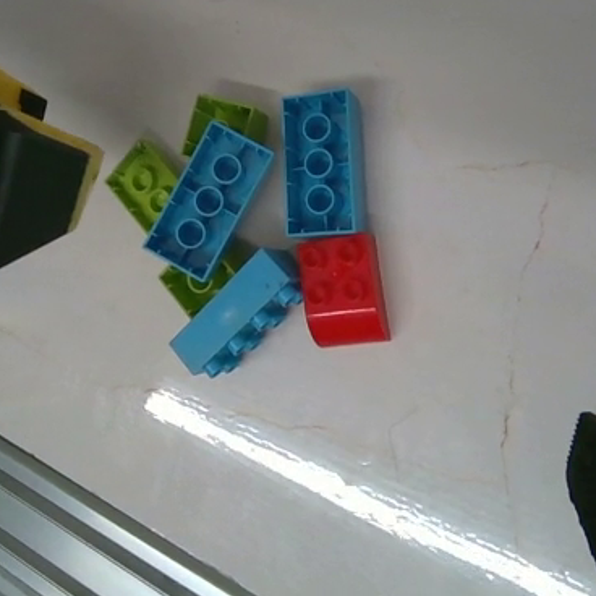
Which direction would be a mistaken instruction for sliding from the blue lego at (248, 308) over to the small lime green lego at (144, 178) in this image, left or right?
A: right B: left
A
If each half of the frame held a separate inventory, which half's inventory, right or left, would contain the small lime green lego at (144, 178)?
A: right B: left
B
